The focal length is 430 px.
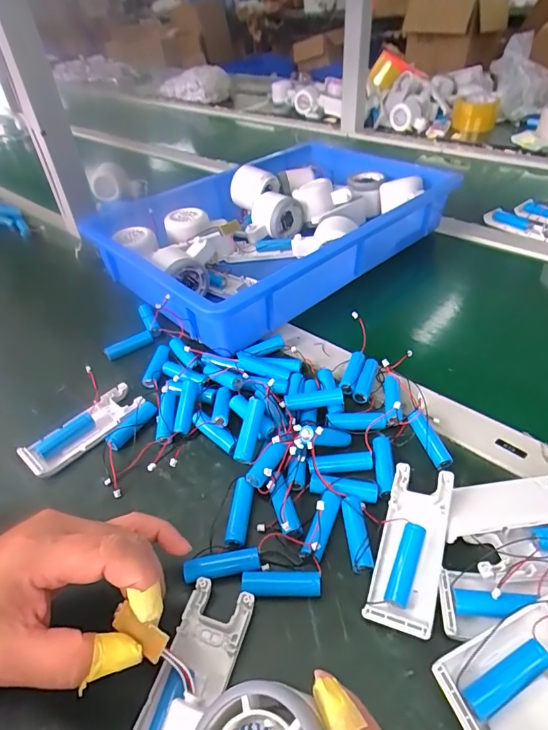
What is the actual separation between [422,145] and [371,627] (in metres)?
0.931

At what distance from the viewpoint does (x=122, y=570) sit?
0.685 ft

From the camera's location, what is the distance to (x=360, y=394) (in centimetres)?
38.0

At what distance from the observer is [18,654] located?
0.637 ft

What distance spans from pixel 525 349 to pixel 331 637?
0.543m

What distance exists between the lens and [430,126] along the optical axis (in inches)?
37.39

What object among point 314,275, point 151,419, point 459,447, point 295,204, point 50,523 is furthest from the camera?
point 295,204

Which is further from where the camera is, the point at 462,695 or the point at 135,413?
the point at 135,413

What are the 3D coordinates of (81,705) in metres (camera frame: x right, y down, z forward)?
(-0.110, 0.194, 0.246)

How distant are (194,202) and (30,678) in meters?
0.527

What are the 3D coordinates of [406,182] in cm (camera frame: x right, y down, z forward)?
(18.4, -25.3, 60.1)

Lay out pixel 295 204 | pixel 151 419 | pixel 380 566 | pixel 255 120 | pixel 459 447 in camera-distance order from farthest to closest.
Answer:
pixel 255 120 → pixel 295 204 → pixel 151 419 → pixel 459 447 → pixel 380 566

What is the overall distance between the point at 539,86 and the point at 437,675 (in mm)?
1134

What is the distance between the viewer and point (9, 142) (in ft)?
4.155

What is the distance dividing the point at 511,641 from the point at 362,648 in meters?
0.083

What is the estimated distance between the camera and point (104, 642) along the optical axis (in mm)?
209

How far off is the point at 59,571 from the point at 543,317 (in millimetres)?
661

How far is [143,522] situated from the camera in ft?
0.886

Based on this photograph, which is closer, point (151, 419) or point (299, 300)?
point (151, 419)

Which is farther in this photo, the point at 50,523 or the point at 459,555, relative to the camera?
the point at 459,555

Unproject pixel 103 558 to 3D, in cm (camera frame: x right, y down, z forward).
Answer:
(-8.1, 9.2, 20.6)

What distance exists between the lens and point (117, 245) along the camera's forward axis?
1.605ft

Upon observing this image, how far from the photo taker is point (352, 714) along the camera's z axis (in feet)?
0.545
